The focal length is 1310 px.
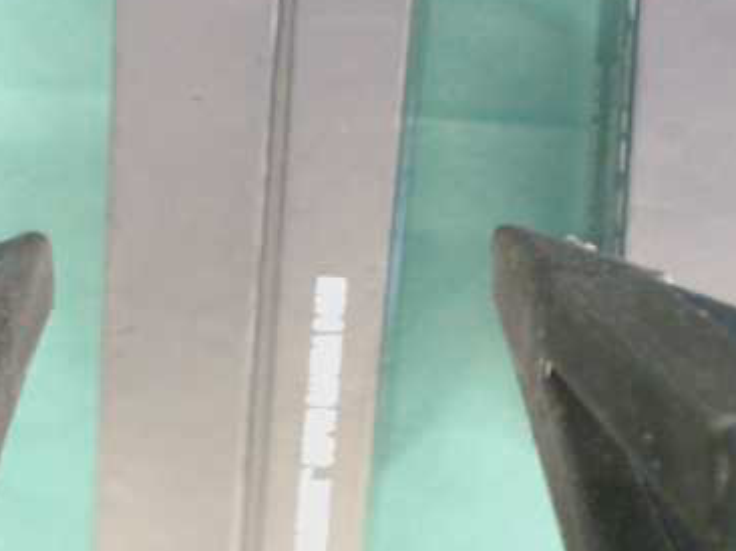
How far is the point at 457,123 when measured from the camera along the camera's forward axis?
0.32 metres

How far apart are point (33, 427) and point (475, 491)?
0.390 feet

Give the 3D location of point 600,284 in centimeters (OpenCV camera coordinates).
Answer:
(2.2, 0.1, 12.8)

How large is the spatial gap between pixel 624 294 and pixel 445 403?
21.7 centimetres

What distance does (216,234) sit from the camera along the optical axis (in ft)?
0.76

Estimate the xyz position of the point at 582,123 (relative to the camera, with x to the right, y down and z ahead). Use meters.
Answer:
(0.051, -0.036, 0.317)

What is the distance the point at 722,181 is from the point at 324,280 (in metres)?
0.07

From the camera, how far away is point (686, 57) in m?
0.22

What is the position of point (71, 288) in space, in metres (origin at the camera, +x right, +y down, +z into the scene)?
(-0.077, 0.003, 0.335)

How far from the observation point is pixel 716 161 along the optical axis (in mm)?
228

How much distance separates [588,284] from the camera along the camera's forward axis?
0.422 feet

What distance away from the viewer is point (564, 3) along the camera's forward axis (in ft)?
1.01

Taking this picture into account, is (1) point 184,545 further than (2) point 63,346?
No

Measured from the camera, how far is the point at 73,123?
32.3 centimetres

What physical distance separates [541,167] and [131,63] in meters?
0.13

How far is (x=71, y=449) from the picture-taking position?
35.0cm

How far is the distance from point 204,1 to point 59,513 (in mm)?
185

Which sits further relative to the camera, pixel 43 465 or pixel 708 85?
pixel 43 465

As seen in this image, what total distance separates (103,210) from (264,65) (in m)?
0.12

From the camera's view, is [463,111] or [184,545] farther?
[463,111]

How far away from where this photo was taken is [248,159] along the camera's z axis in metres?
0.23
